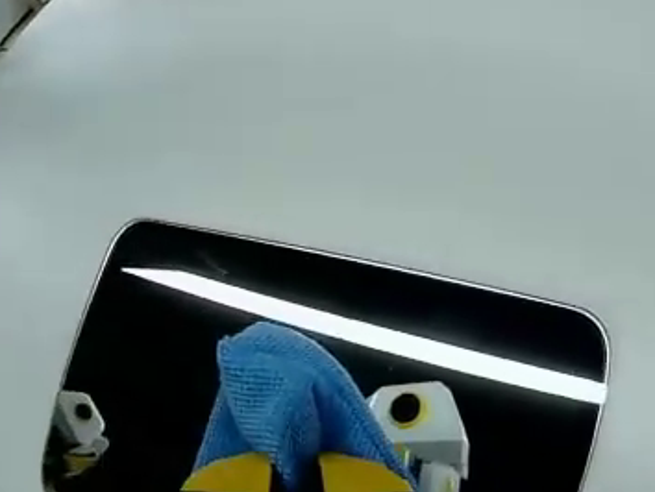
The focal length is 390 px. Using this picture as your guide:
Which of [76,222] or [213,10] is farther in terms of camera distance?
[213,10]

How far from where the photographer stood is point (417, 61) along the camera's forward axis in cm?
19.4

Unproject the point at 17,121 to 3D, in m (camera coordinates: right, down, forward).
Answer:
(-0.289, -0.130, 0.273)

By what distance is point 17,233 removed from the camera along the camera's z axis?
0.670 ft

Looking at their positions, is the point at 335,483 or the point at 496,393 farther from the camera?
the point at 496,393

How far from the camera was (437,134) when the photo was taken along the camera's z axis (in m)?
0.172

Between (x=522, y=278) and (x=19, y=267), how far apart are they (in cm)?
27.6

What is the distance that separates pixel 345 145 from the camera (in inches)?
7.01

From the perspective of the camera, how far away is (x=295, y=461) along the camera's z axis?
8.9cm

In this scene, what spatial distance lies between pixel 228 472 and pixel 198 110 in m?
0.192

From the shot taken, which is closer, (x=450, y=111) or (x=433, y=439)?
(x=433, y=439)

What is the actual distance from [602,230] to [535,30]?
0.139 meters

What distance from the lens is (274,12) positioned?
0.781 ft

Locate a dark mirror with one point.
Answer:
(198,339)

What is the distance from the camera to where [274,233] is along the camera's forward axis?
16.4cm

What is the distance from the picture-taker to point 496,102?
175 millimetres

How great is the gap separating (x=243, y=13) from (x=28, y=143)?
0.668ft

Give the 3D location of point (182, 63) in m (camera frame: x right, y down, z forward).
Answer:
(-0.094, -0.127, 0.233)
